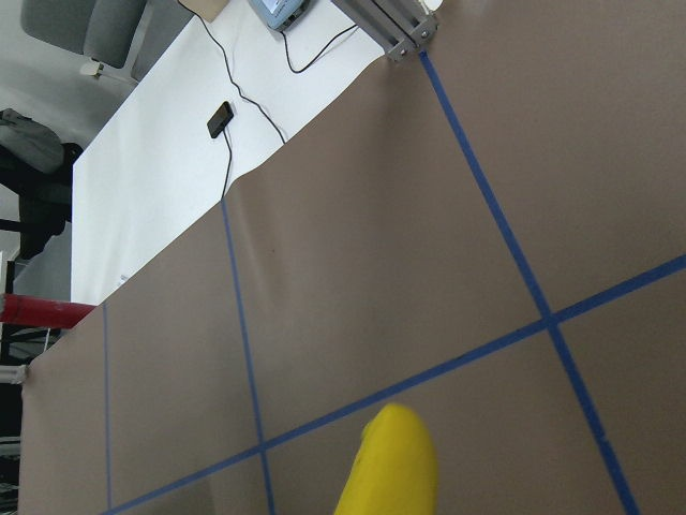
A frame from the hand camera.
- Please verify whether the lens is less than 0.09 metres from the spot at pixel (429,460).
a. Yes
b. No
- b.
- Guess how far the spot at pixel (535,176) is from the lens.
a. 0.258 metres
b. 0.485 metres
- b.
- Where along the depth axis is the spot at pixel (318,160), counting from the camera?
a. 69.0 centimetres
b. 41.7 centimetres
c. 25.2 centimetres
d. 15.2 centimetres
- a.
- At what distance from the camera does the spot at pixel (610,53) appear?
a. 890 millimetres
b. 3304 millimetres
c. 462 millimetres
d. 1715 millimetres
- c.
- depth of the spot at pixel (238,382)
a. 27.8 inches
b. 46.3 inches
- a.
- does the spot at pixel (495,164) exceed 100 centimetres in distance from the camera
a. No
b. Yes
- a.
